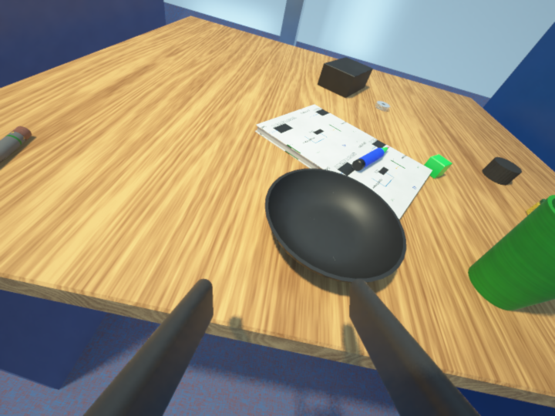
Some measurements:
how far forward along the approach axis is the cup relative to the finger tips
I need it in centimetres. Roughly 7.8 cm ahead of the tips.
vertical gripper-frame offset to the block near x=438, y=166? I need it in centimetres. 8.3 cm up in the wrist view.
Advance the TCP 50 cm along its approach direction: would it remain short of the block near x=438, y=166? No.
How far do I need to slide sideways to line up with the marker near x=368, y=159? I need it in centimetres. It comes to 11.2 cm right.
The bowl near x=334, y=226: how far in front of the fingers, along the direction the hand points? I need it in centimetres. About 12.7 cm, forward only.
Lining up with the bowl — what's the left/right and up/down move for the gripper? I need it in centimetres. Move 5.4 cm right and 1.5 cm up to align with the bowl.
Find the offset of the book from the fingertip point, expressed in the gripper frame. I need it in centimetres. The move is 7.9 cm right, 10.2 cm up and 22.7 cm forward.
